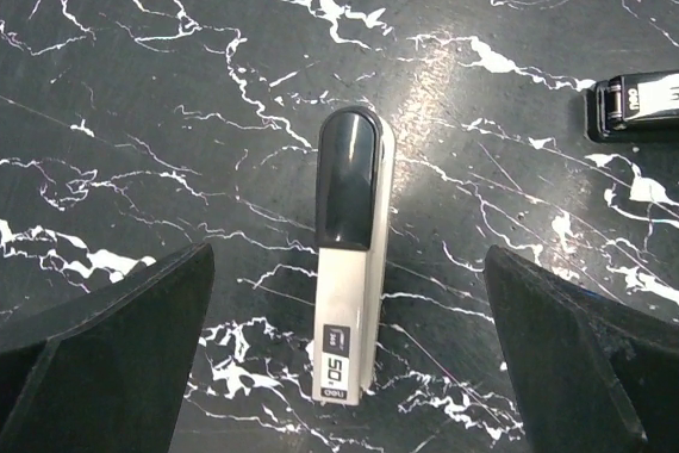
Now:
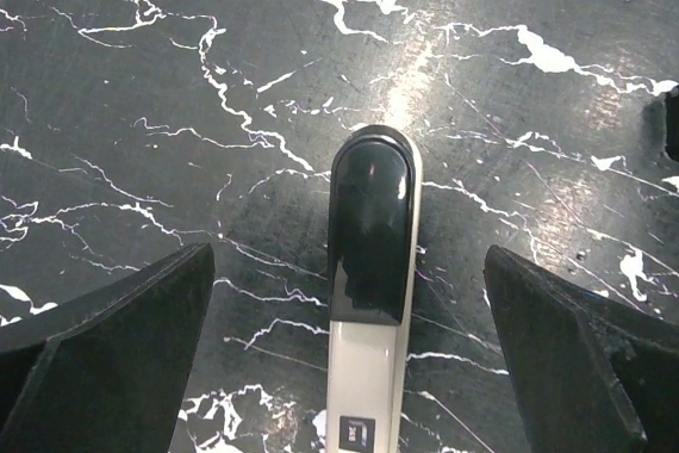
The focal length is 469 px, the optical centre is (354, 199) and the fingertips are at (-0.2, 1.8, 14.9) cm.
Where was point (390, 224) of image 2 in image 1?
[360, 172]
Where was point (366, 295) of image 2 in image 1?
[344, 226]
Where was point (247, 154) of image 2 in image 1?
[260, 134]
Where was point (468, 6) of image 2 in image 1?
[433, 22]
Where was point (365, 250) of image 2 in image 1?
[342, 192]
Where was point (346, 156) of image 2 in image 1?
[329, 123]
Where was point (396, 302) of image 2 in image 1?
[365, 233]
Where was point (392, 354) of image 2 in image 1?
[364, 275]
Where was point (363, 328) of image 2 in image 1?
[342, 253]
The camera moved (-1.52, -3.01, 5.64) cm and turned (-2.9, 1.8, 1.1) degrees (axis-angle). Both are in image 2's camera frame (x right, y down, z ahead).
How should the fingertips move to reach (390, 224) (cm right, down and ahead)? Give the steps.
Same point in image 1: (360, 172)
Lens distortion: small
With the camera's turn undone = (360, 172) rotated by (2.9, -1.8, -1.1) degrees = (345, 148)
Shift in y = 148 - 224 = -76 px
Pixels from centre = 148 - 199 = -51 px
Depth = (focal length × move down - pixels from centre × move ahead) / shift = (469 × (-3.01) - (-51) × 5.64) / (-76) = (-1411.69 - (-287.64)) / (-76) = -1124.05 / (-76) = 14.8 cm
Right of the camera = (x - centre x) × depth / focal length = (390 - 354) × 14.8 / 469 = 1.1 cm
Down from the camera = (y - centre y) × depth / focal length = (224 - 199) × 14.8 / 469 = 0.8 cm
From the fingertips = (right, down, depth) - fingertips = (1.1, 0.8, 14.8) - (-0.2, 1.8, 14.9) = (1.3, -1.0, -0.1) cm
If I closed now, would that point be between the fingertips? maybe
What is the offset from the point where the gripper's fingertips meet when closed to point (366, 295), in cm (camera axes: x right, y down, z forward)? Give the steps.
Same point in image 1: (344, 226)
Lens distortion: small
With the camera's turn undone = (344, 226) rotated by (2.9, -1.8, -1.1) degrees = (330, 203)
Shift in y = 203 - 295 = -92 px
Pixels from centre = 203 - 199 = 4 px
Depth = (focal length × move down - pixels from centre × move ahead) / shift = (469 × (-3.01) - 4 × 5.64) / (-92) = (-1411.69 - 22.56) / (-92) = -1434.25 / (-92) = 15.6 cm
Right of the camera = (x - centre x) × depth / focal length = (366 - 354) × 15.6 / 469 = 0.4 cm
Down from the camera = (y - centre y) × depth / focal length = (295 - 199) × 15.6 / 469 = 3.2 cm
From the fingertips = (right, down, depth) - fingertips = (0.4, 3.2, 15.6) - (-0.2, 1.8, 14.9) = (0.6, 1.4, 0.7) cm
If I closed now, would that point be between the fingertips? maybe
